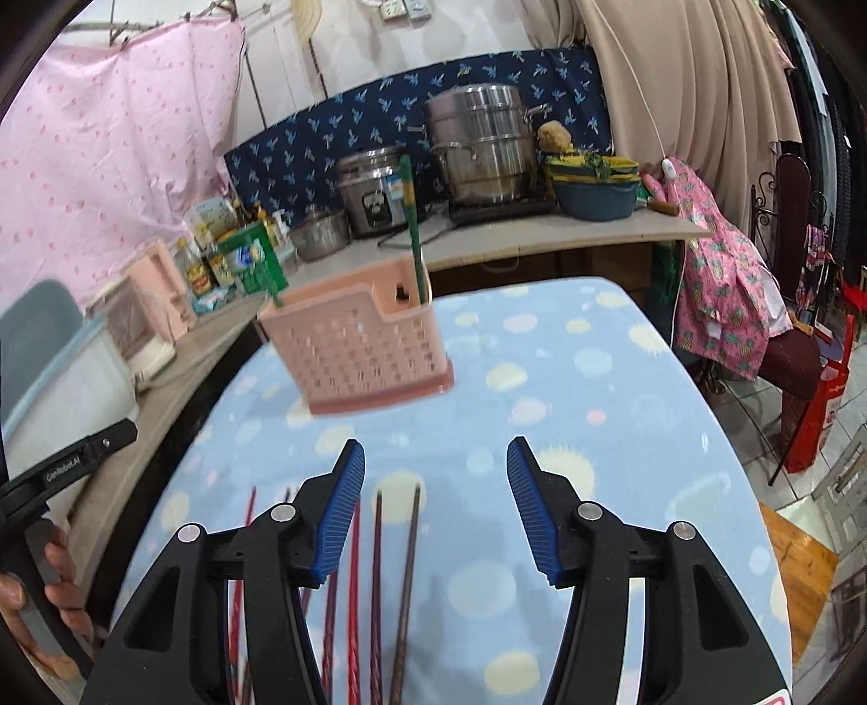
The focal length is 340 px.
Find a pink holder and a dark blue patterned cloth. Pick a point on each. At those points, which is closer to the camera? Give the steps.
Pink holder: at (356, 346), depth: about 34.2 cm
Dark blue patterned cloth: at (284, 167), depth: about 103.4 cm
Compare the depths: 34.2 < 103.4
Closer: pink holder
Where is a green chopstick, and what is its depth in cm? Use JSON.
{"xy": [411, 209], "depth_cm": 25.7}
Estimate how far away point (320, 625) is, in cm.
19.3
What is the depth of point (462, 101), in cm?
62.0
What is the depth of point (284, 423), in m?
0.409
